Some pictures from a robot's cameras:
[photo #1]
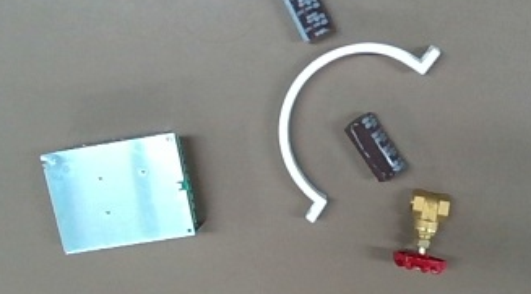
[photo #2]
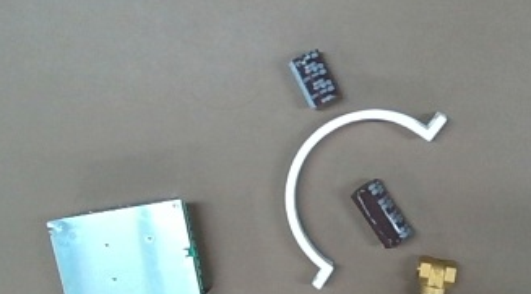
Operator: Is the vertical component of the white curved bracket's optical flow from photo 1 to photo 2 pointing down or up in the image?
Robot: Down.
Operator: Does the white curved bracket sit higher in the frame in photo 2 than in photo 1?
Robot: No.
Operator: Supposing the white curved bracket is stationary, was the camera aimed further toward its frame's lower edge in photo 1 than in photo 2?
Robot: Yes.
